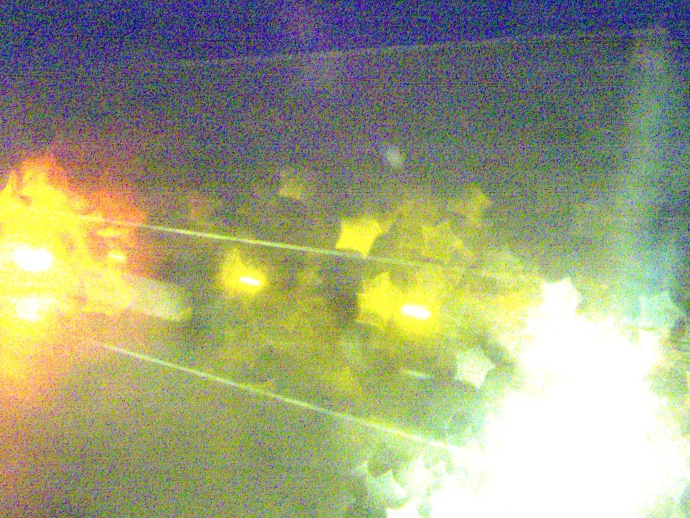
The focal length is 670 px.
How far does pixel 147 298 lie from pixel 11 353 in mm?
2722

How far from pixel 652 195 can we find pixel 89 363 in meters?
6.12

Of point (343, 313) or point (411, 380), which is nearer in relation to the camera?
point (411, 380)

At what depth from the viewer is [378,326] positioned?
782cm

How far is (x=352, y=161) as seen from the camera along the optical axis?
8292mm

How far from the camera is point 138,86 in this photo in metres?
11.1

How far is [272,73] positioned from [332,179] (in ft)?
6.33

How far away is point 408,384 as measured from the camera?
7500 mm

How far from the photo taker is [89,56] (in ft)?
38.6

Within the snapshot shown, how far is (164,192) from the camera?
1047 cm

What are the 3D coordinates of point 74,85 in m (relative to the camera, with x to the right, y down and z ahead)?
(-4.55, -2.83, 12.21)

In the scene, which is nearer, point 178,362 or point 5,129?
point 178,362

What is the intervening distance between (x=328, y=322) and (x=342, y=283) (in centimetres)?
54

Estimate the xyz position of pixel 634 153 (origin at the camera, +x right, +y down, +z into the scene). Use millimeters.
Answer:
(2758, -967, 6092)

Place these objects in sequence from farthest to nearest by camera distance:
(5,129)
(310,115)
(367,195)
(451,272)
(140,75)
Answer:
(5,129) > (140,75) > (310,115) > (367,195) > (451,272)

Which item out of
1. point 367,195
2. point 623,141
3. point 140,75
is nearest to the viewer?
point 623,141

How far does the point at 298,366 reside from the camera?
29.3ft

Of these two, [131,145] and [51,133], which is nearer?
[131,145]

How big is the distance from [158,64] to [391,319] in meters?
5.68

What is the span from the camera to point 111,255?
39.3ft

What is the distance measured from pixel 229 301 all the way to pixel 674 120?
606 cm

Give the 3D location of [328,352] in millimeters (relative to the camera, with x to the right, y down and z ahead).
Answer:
(-178, 1101, 8313)

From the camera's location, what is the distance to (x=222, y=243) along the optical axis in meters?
9.58
